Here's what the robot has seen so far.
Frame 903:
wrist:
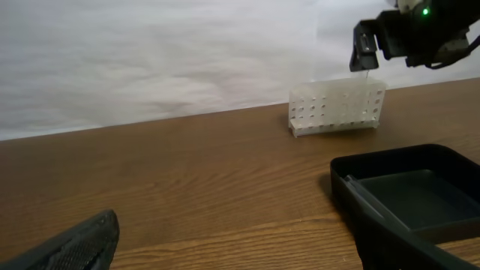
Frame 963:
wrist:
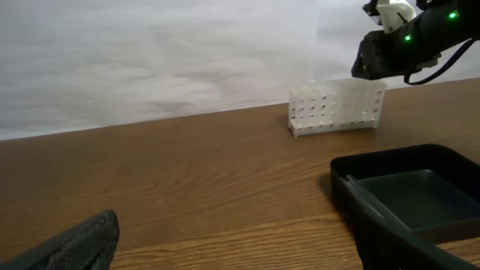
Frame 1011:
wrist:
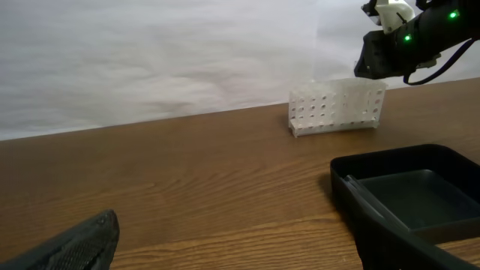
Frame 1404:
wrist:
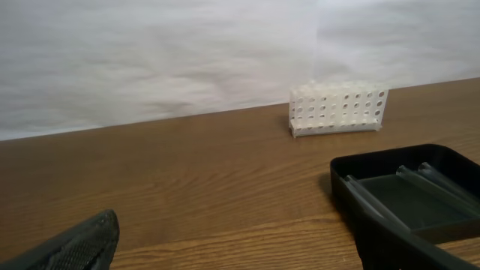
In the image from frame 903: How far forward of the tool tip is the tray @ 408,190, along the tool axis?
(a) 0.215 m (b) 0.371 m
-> (a)
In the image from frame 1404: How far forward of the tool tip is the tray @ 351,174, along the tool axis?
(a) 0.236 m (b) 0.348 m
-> (a)
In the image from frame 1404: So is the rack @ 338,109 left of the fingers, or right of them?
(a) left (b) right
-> (b)
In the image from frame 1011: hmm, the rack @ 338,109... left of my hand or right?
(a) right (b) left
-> (a)
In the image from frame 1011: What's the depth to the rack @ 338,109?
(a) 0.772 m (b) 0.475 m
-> (b)
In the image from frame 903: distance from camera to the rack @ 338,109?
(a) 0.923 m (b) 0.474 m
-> (b)
